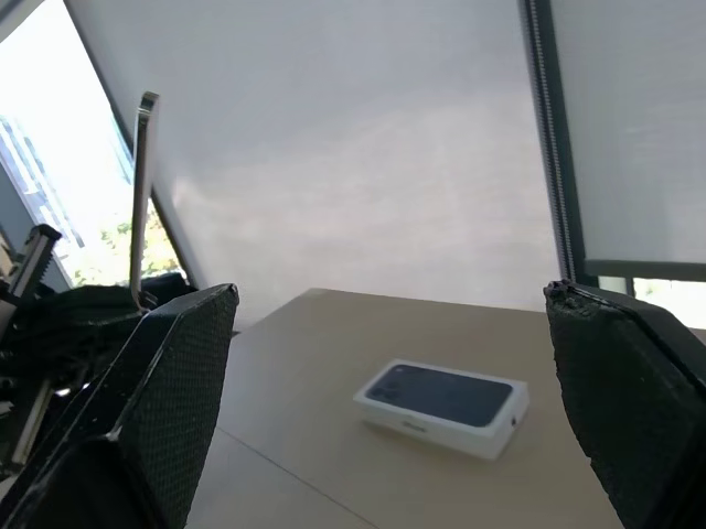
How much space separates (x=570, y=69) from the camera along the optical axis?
2.094 ft

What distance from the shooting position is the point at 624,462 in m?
0.070

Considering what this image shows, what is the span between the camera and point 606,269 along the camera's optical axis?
0.699 m

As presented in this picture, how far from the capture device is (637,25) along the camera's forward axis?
56.1cm

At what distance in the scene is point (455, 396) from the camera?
0.443 metres

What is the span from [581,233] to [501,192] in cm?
15.2

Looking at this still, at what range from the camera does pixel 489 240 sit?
2.714 ft

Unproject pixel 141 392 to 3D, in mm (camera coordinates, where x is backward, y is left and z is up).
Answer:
(-60, 29, -18)

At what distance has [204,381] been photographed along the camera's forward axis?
0.261 ft

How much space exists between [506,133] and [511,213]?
0.140m

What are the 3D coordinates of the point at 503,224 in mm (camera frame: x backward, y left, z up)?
(-798, -285, 72)

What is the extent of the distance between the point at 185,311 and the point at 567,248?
75.2cm

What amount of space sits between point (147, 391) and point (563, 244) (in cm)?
76.8

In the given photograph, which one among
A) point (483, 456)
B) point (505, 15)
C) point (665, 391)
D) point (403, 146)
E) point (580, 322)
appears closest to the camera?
point (665, 391)

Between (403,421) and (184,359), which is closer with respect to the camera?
(184,359)

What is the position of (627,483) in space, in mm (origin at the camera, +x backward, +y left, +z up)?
(-70, -45, -36)

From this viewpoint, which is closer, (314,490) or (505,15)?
(314,490)

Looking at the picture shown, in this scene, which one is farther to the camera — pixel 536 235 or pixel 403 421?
pixel 536 235

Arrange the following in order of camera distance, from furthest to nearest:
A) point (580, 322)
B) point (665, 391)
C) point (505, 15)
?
point (505, 15) > point (580, 322) > point (665, 391)

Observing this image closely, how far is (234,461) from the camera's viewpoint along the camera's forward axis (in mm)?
495

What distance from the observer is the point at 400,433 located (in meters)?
0.456

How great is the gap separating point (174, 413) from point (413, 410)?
408 mm

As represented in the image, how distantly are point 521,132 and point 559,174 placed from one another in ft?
0.314
